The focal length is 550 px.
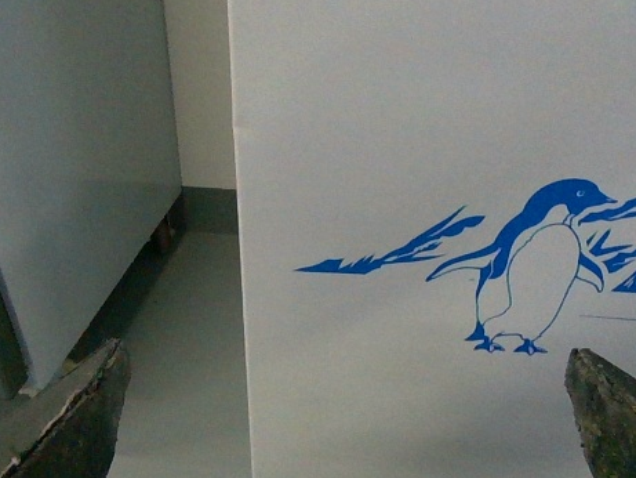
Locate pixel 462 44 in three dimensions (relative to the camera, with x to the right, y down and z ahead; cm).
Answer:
(7.1, -9.5, 27.5)

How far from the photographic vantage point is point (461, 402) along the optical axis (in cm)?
39.9

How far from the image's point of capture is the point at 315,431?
43.4 cm

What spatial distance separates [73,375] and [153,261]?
3.036 ft

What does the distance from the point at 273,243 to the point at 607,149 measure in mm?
194

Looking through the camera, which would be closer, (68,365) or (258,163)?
(258,163)

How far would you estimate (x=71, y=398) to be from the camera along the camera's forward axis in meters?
0.078

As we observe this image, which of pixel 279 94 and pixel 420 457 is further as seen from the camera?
pixel 420 457

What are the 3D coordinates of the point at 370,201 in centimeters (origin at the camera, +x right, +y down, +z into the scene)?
(3.0, -2.2, 32.4)

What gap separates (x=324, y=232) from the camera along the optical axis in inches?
13.37

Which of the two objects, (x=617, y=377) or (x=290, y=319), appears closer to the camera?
(x=617, y=377)

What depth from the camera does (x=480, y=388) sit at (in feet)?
1.282

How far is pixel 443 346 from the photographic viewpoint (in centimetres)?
37.5

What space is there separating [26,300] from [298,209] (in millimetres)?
417

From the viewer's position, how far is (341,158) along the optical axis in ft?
1.026

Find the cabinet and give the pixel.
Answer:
[36,116]

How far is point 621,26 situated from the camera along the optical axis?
0.264 m

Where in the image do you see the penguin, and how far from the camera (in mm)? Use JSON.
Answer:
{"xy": [540, 267], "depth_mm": 332}
